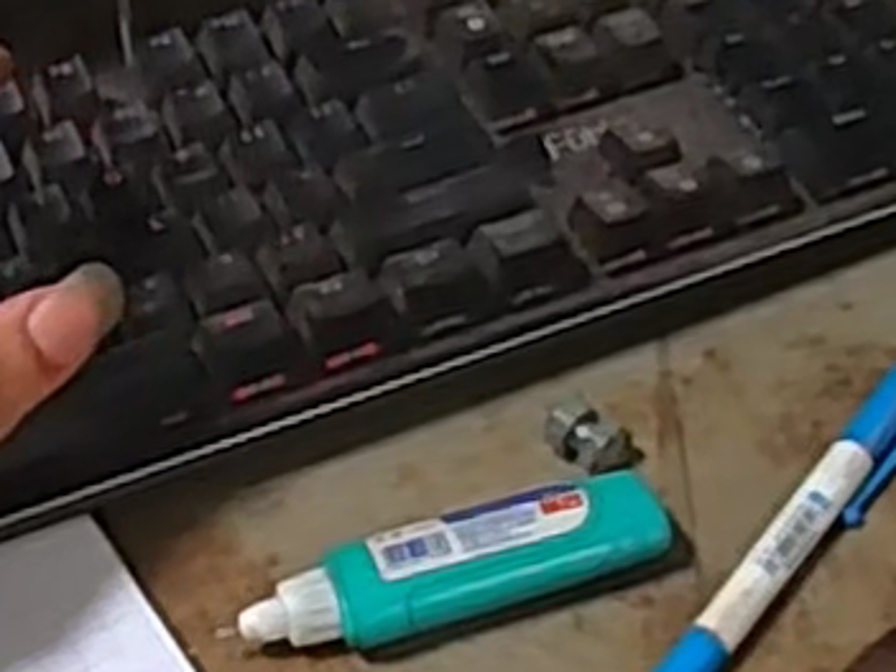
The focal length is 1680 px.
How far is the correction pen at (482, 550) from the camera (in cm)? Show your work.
Edges: (238, 636), (663, 505)
Real size across the line of sight ≈ 9.2 cm
Apparent size = sqrt((663 - 238)^2 + (636 - 505)^2) = 445 px
Depth = focal length * real size / apparent size = 1680 * 9.2 / 445 = 34.7 cm
